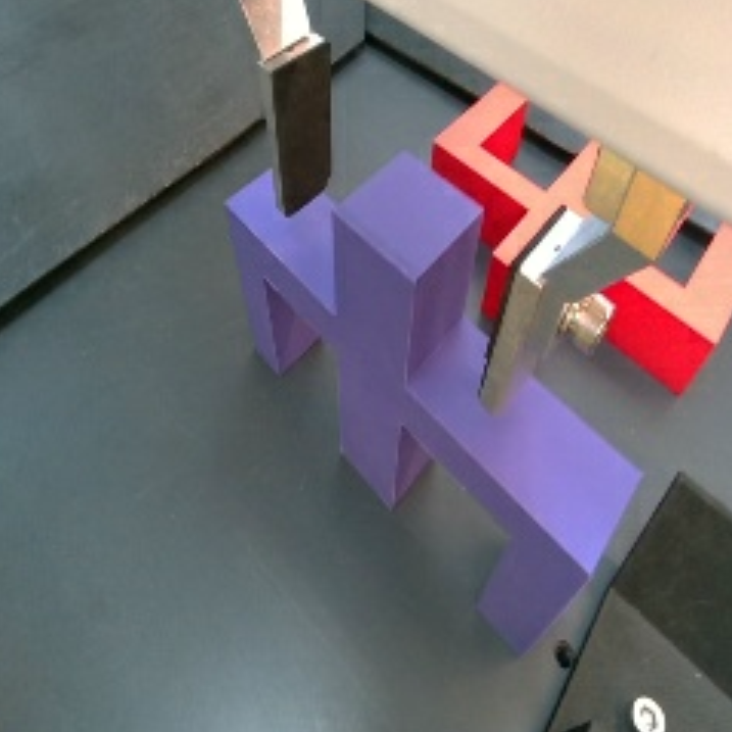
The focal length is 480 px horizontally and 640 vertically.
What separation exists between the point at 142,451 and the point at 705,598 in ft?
0.731

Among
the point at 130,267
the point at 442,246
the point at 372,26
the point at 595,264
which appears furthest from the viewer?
the point at 372,26

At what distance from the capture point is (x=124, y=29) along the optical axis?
0.264 m

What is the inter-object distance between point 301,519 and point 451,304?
3.76 inches

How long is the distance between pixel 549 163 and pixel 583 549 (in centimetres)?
23.2

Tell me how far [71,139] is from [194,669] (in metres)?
0.212

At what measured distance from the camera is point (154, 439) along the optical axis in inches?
8.40

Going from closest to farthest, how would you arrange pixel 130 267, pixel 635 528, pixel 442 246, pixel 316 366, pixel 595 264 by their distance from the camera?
pixel 595 264
pixel 442 246
pixel 635 528
pixel 316 366
pixel 130 267

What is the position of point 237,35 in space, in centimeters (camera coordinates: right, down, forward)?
(-8.2, -15.9, 30.5)

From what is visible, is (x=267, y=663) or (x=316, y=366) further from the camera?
(x=316, y=366)

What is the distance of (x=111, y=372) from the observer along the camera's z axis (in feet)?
0.754

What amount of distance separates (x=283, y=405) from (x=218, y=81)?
17.5 cm

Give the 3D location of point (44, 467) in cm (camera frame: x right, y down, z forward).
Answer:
(-14.1, 3.3, 20.6)

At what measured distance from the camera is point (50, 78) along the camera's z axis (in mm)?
245

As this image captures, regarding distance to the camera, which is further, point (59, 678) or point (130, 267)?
point (130, 267)

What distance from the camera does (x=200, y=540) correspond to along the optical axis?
0.631 feet

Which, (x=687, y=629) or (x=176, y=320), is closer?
(x=687, y=629)

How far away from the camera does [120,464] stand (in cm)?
20.7

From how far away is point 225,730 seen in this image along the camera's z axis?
0.531ft

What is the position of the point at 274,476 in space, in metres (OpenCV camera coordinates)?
(-0.040, 0.036, 0.206)

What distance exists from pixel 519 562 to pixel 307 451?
0.329 feet

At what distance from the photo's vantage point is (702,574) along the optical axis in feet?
0.536

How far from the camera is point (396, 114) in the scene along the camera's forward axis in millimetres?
329
